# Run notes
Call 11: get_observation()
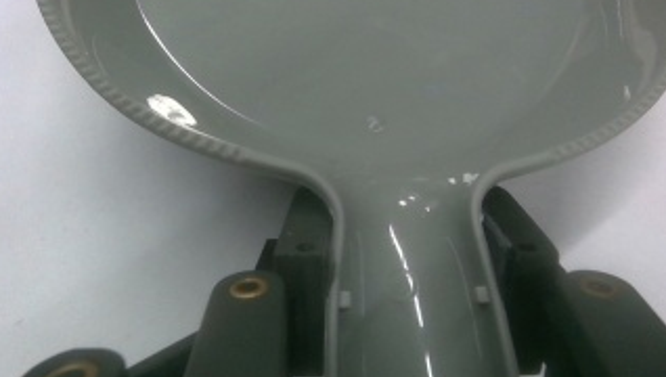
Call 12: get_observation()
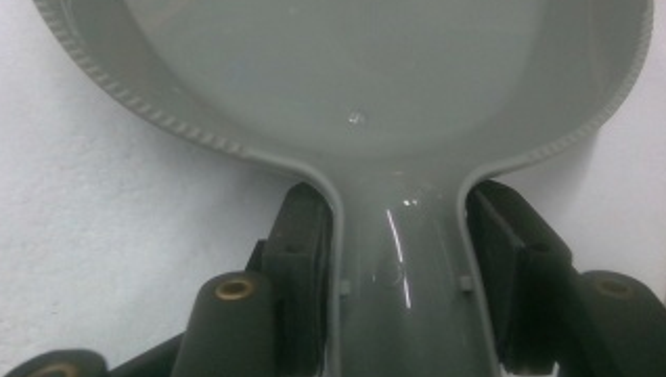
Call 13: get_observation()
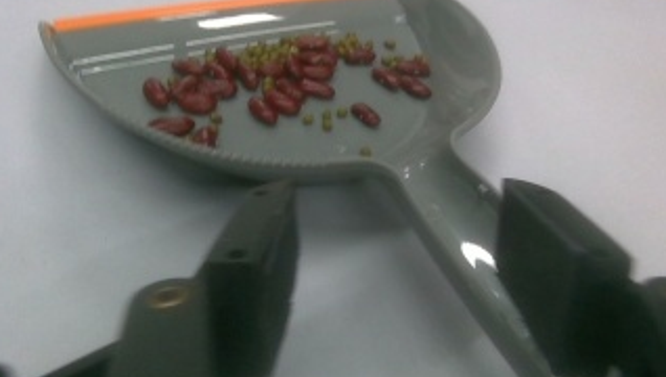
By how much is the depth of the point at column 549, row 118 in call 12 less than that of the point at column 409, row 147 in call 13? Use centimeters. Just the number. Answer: 5.8
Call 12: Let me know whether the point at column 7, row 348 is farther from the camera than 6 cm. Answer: yes
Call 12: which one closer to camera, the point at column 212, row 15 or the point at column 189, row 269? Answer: point at column 189, row 269
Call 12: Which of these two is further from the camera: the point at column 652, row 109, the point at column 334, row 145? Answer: point at column 652, row 109
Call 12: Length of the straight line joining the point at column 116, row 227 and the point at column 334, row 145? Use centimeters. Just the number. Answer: 5.9
